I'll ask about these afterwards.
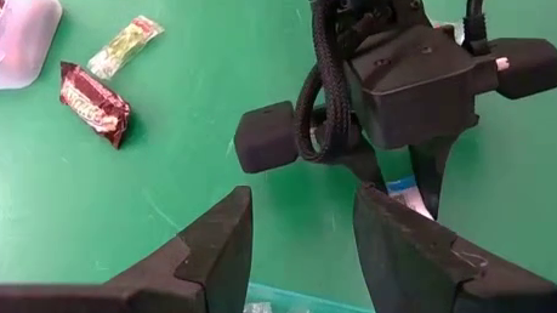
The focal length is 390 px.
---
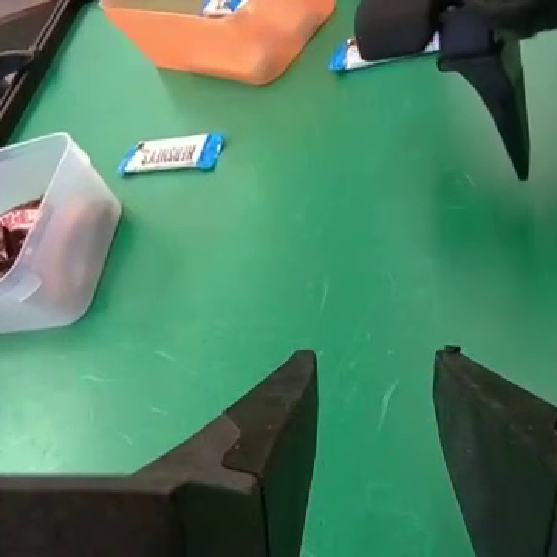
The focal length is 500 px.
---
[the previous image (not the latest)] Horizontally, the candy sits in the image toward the left.
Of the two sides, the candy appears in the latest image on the left.
